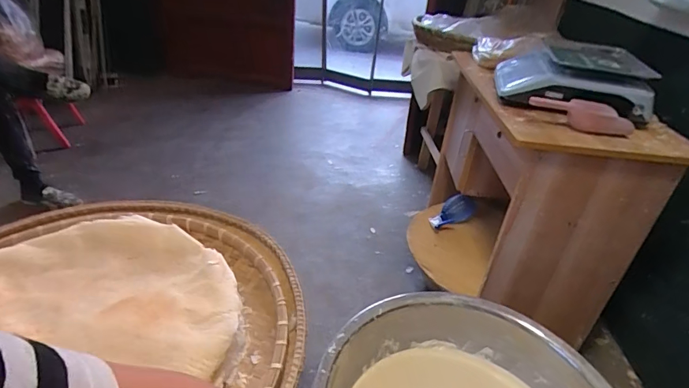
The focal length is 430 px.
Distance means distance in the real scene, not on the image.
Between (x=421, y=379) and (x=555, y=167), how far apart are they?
20.90 inches

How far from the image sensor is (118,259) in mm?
916

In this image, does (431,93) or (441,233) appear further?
(431,93)

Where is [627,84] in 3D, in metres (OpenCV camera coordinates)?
(0.641, -0.248, 0.964)

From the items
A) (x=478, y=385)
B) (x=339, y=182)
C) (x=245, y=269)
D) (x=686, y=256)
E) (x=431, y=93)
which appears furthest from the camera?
(x=339, y=182)

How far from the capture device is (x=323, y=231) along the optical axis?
6.072 ft

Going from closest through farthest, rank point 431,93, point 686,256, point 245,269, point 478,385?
point 478,385 < point 245,269 < point 686,256 < point 431,93

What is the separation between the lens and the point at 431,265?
4.607ft

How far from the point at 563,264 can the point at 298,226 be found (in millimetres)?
1111

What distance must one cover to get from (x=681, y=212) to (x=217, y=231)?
1.210 m

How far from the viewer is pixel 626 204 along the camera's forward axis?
3.130 ft

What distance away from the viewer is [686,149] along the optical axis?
3.124ft

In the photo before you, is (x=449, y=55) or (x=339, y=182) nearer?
(x=449, y=55)

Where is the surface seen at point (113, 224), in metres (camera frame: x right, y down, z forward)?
(-0.523, 0.069, 0.966)

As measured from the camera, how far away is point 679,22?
1.147 metres

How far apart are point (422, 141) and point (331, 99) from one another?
1.080 m

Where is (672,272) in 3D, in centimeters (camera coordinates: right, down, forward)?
(89.5, 21.5, 116.1)

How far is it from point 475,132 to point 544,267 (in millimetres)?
497

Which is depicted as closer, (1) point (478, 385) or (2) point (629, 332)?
(1) point (478, 385)

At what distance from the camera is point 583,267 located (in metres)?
1.063

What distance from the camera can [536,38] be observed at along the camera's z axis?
1229 millimetres

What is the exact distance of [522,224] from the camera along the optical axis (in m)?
1.001

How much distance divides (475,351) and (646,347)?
2.090ft
